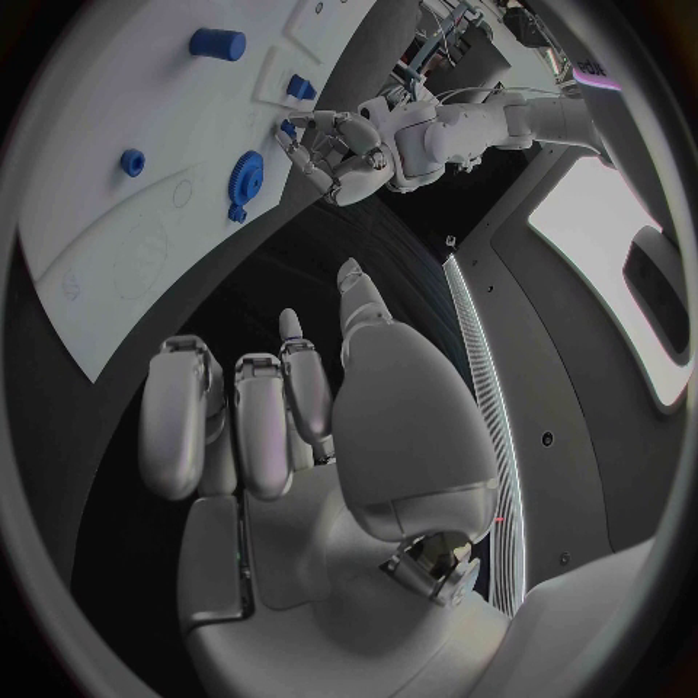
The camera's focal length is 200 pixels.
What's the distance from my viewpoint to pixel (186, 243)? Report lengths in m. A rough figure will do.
Roughly 0.15 m from the viewpoint.
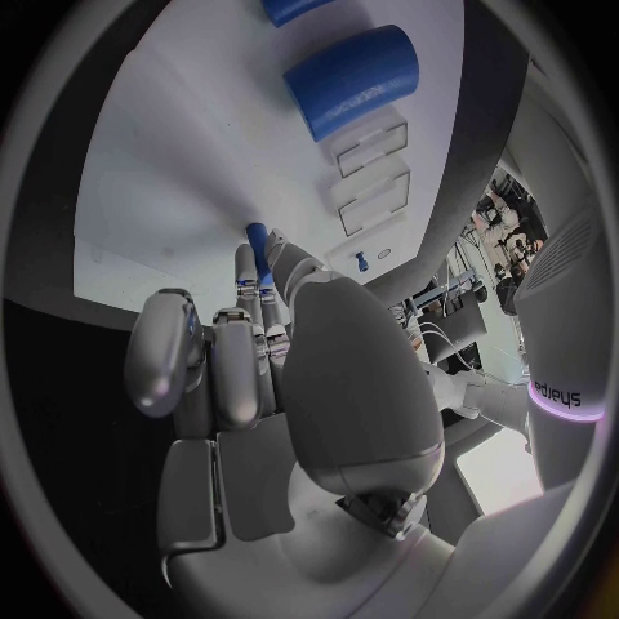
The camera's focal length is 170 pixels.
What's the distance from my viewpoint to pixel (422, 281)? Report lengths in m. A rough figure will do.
Roughly 0.52 m from the viewpoint.
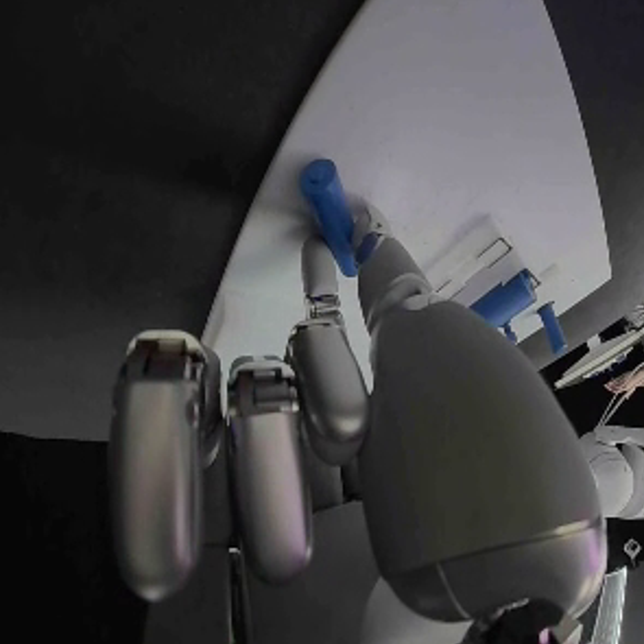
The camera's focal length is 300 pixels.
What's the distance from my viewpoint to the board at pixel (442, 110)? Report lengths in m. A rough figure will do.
Roughly 0.10 m from the viewpoint.
